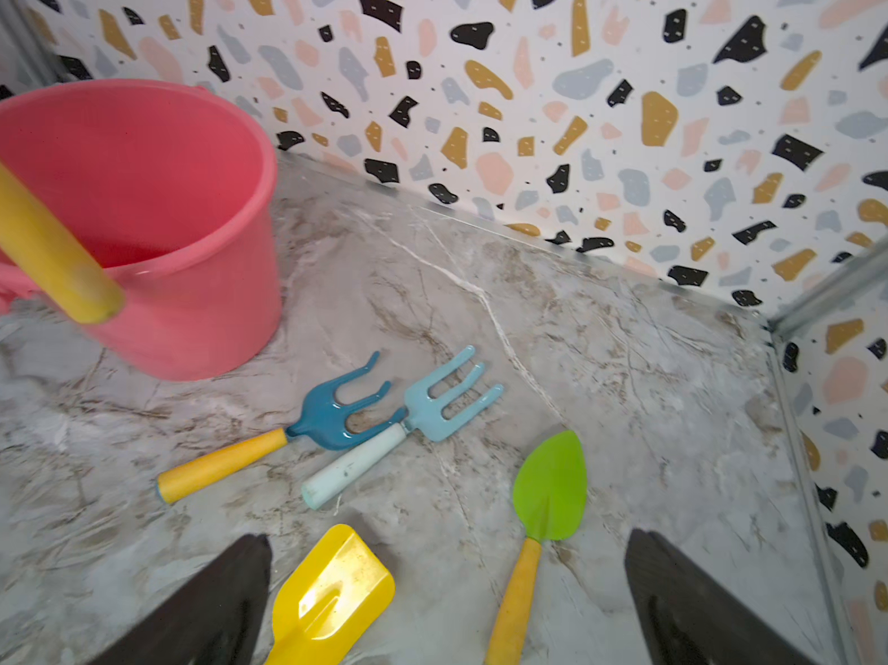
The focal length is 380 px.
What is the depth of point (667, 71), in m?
0.41
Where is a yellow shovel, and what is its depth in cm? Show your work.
Pixel: (338, 590)
Opposite edges: (282, 585), (353, 645)
Size in pixels = sqrt((353 - 282)^2 + (645 - 585)^2) = 93 px
True size: about 7.0 cm
Distance from the camera = focal length * true size / size in pixels = 380 * 7.0 / 93 = 28.6 cm
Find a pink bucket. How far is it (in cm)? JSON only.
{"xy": [146, 160], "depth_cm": 35.4}
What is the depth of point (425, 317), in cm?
47.0
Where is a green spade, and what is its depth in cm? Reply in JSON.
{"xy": [552, 477], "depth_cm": 38.5}
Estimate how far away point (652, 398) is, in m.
0.47
